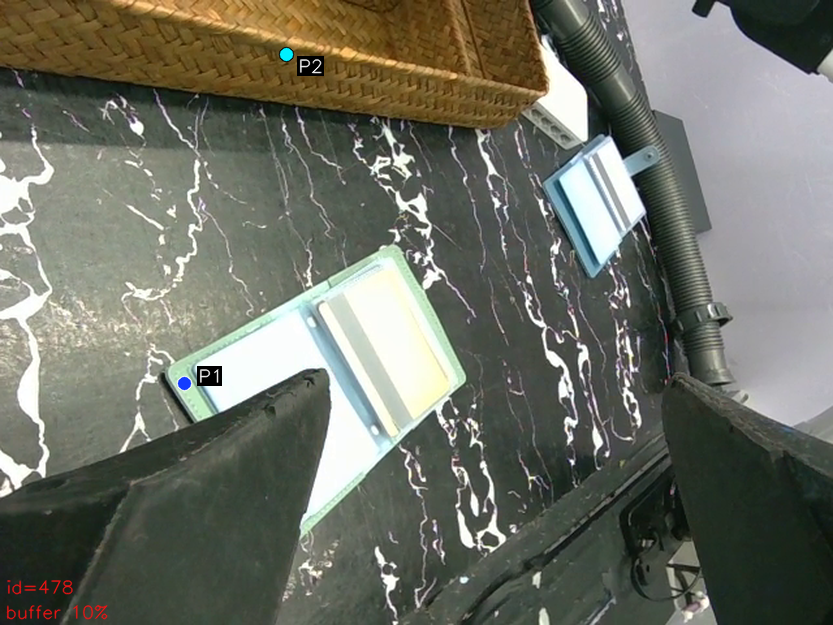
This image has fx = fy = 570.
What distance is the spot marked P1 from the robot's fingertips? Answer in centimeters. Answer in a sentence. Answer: Distance from the claw tips to the spot marked P1 is estimated at 18 cm.
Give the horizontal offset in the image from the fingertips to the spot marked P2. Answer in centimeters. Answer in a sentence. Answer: The lateral shift required before the jaws line up with the spot marked P2 is 10 cm to the left.
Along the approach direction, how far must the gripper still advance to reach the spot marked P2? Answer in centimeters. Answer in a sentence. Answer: Along the gripper's pointing direction, the spot marked P2 lies ahead of the fingertips by 19 cm.
